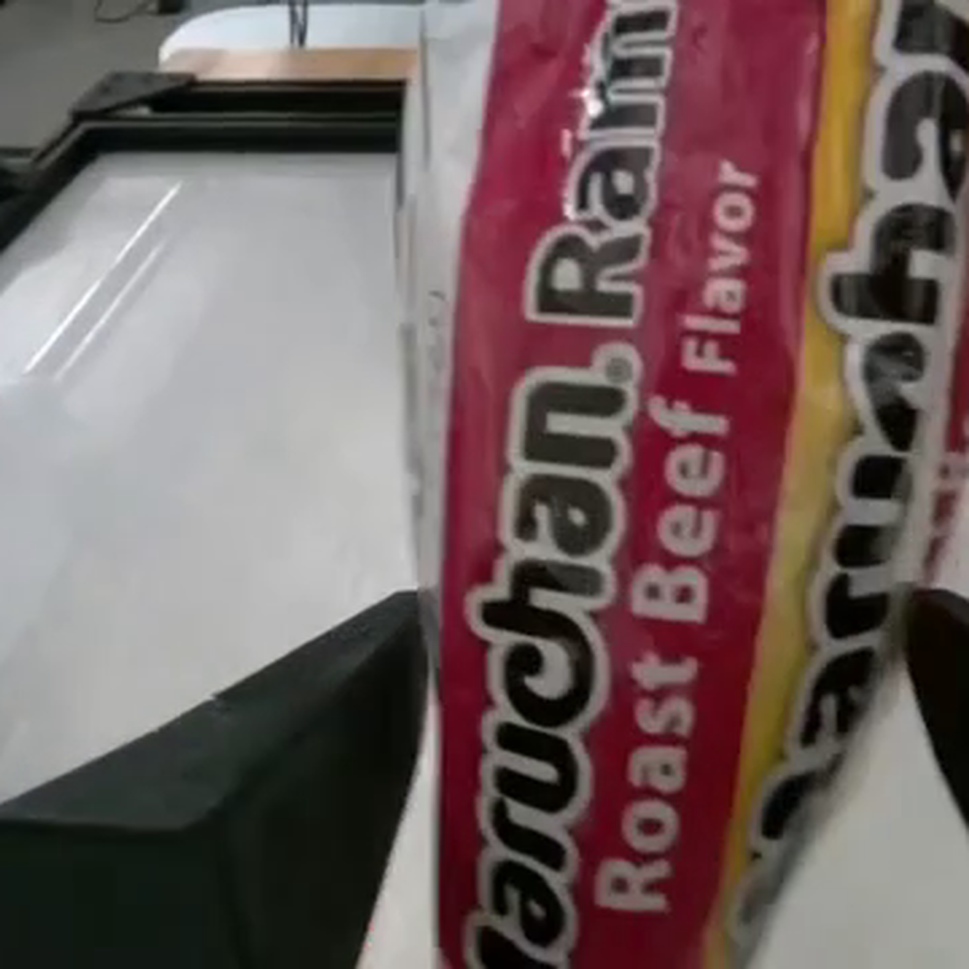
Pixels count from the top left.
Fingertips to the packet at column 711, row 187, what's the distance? 5.7 centimetres from the fingertips.
